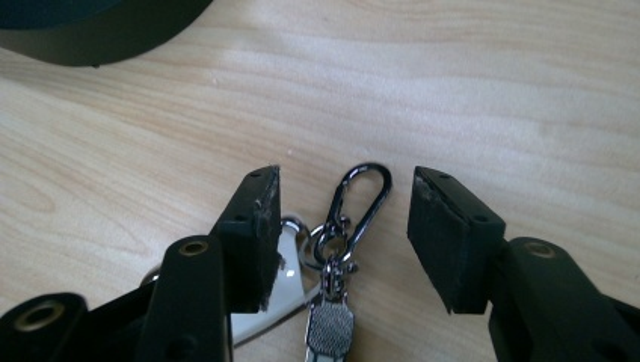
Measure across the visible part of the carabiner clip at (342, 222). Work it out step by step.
Actual size ≈ 4.5 cm
Edges: (319, 261), (378, 164)
Size in the image = √((378 − 319)² + (261 − 164)²) = 114 px
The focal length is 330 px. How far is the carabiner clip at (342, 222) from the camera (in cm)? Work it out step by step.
Distance from the camera = focal length × actual size / size in the image = 330 × 4.5 / 114 = 13.0 cm
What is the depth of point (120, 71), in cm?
15.2
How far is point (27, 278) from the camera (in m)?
0.143
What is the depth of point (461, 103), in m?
0.138
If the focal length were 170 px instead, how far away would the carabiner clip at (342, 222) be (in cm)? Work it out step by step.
Distance from the camera = focal length × actual size / size in the image = 170 × 4.5 / 114 = 6.7 cm
